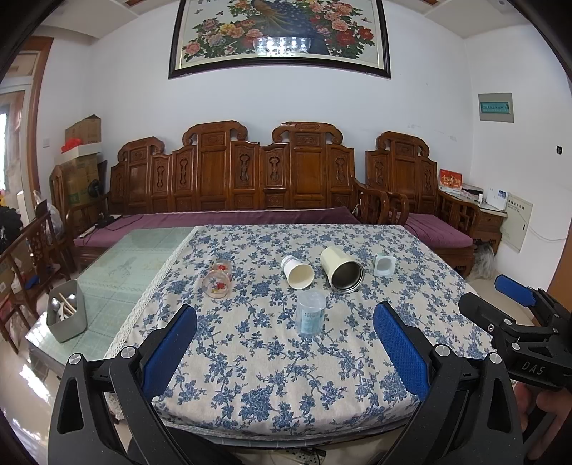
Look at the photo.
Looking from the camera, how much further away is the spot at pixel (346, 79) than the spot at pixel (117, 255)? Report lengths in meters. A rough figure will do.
about 0.6 m
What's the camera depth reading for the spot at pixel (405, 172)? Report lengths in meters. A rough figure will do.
about 1.5 m
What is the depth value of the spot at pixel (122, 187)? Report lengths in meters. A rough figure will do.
about 1.5 m
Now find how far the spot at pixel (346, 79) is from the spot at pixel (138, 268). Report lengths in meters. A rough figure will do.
about 1.8 m
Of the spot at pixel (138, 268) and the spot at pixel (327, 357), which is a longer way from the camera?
the spot at pixel (138, 268)
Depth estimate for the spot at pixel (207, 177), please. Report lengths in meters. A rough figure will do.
about 1.5 m
